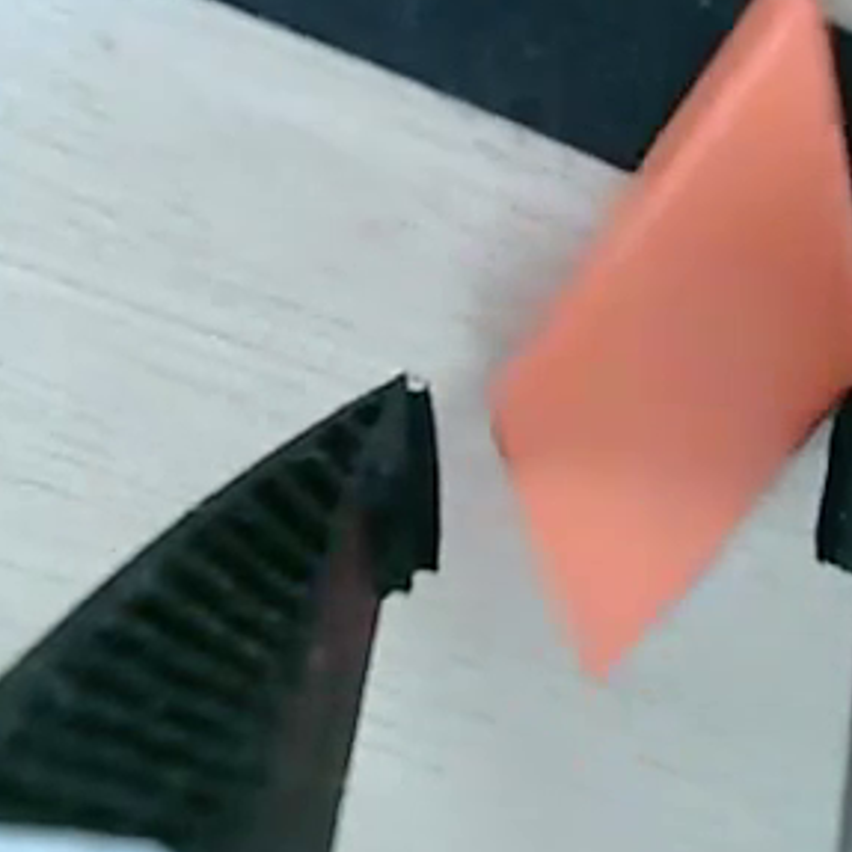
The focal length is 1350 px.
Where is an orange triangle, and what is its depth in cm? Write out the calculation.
Position in the image: (705, 333)
Edge pixels: (592, 246), (828, 412)
Apparent size = √((828 - 592)² + (412 - 246)²) = 289 px
Physical size ≈ 2.6 cm
Distance from the camera = focal length × physical size / apparent size = 1350 × 2.6 / 289 = 12.1 cm
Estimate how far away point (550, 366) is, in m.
0.119
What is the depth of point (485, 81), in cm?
11.1
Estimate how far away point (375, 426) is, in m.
0.119
